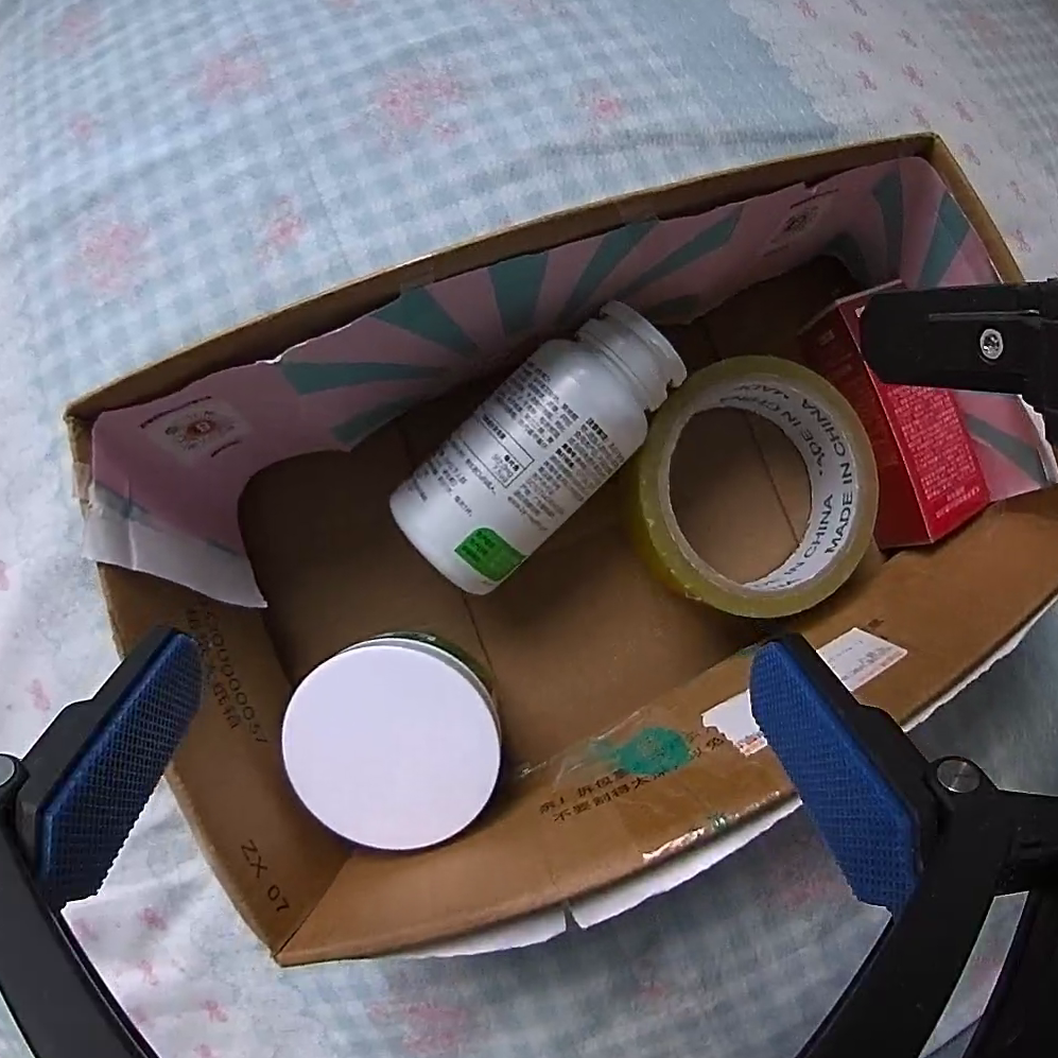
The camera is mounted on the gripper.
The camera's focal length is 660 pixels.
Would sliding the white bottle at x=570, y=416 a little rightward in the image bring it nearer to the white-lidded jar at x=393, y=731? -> No
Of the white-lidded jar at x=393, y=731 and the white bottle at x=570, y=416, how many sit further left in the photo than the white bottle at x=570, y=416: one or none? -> One
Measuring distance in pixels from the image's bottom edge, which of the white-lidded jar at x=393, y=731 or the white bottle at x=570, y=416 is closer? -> The white-lidded jar
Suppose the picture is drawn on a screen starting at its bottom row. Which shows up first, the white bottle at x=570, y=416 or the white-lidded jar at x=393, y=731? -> The white-lidded jar
